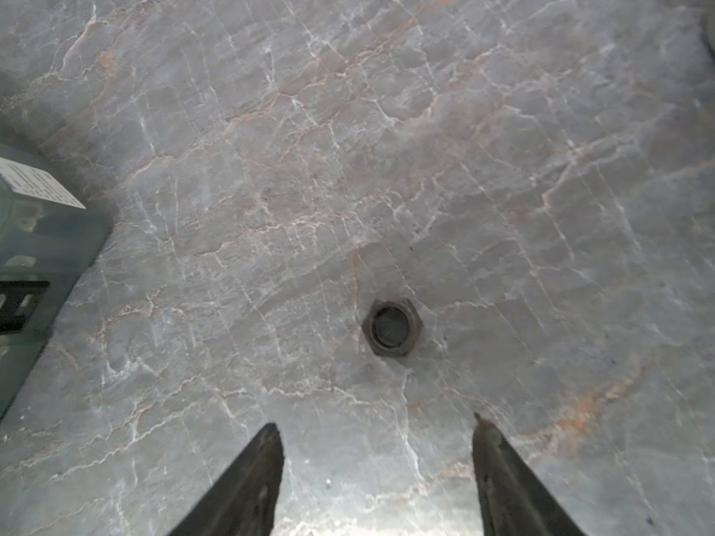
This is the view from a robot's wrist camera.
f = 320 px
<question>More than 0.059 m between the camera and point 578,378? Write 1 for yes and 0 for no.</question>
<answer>1</answer>
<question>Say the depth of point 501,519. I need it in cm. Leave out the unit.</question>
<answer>6.9</answer>
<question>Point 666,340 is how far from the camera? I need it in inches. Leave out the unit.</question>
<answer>4.1</answer>
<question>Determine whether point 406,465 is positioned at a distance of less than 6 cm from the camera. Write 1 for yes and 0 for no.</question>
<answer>0</answer>
